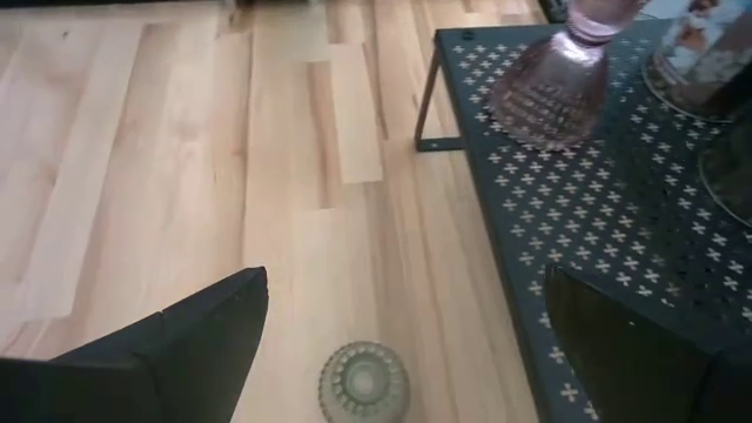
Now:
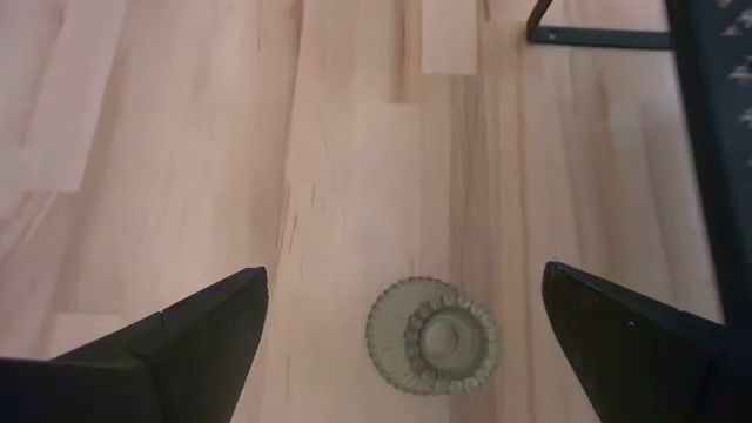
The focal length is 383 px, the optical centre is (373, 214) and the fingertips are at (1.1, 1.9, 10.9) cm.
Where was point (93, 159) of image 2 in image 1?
[82, 286]
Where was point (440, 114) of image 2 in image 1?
[358, 212]
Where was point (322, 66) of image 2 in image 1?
[266, 189]
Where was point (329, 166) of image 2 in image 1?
[277, 265]
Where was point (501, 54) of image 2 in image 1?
[399, 162]
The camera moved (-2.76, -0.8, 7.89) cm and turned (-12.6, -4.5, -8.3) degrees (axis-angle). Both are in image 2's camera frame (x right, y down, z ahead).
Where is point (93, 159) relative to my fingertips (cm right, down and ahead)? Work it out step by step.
Same point in image 1: (82, 286)
Lens distortion: small
With the camera's turn undone = (82, 286) rotated by (12.6, 4.5, 8.3) degrees = (127, 162)
Shift in x = 127 - 93 = 34 px
Pixels from centre = 127 - 373 = -246 px
Depth = (focal length * move right - pixels from centre * move ahead) / shift = (383 * (-2.76) - (-246) * 7.89) / 34 = (-1057.08 - (-1940.94)) / 34 = 883.86 / 34 = 26.0 cm
Right of the camera ≈ -19.2 cm
Down from the camera ≈ -3.8 cm
Offset = (right, down, depth) - fingertips = (-19.2, -3.8, 26.0) - (1.1, 1.9, 10.9) = (-20.3, -5.7, 15.1) cm
Would the fingertips close on that exact spot? no
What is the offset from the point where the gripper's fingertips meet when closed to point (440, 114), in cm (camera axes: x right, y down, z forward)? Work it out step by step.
Same point in image 1: (358, 212)
Lens distortion: small
With the camera's turn undone = (358, 212) rotated by (12.6, 4.5, 8.3) degrees = (395, 127)
Shift in x = 395 - 440 = -45 px
Pixels from centre = 395 - 373 = 22 px
Depth = (focal length * move right - pixels from centre * move ahead) / shift = (383 * (-2.76) - 22 * 7.89) / (-45) = (-1057.08 - 173.58) / (-45) = -1230.66 / (-45) = 27.3 cm
Right of the camera = (x - centre x) * depth / focal length = (440 - 373) * 27.3 / 383 = 4.8 cm
Down from the camera = (y - centre y) * depth / focal length = (114 - 214) * 27.3 / 383 = -7.1 cm
Offset = (right, down, depth) - fingertips = (4.8, -7.1, 27.3) - (1.1, 1.9, 10.9) = (3.7, -9.0, 16.4) cm
Would the fingertips close on that exact spot? no
